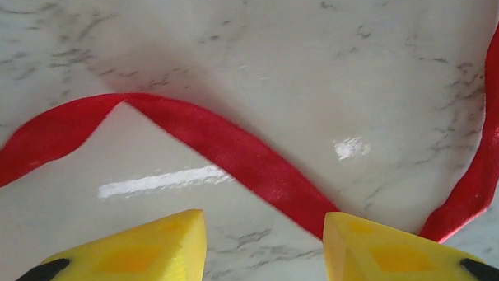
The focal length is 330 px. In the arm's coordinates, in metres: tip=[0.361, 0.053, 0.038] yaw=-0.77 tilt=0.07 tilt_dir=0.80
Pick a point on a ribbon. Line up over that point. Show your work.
Ribbon: pixel (59, 130)
Spot straight below the gripper: (265, 175)
Offset right in the image ~ -0.070 m
Offset up in the image ~ 0.018 m
Image right, in the arm's axes = (cos(yaw), sin(yaw)) = (cos(-0.77), sin(-0.77)) = (0.718, -0.696)
Image up, in the arm's axes = (-sin(yaw), cos(yaw)) = (0.696, 0.718)
Move = offset right * image right + offset up * image up = -0.070 * (0.718, -0.696) + 0.018 * (0.696, 0.718) = (-0.038, 0.062) m
New position = tip + move = (0.361, 0.053) + (-0.038, 0.062) = (0.323, 0.115) m
Length of the move = sqrt((-0.038)**2 + 0.062**2) = 0.073 m
Lined up before the move (within 0.02 m)? 0.073 >= 0.02, so no
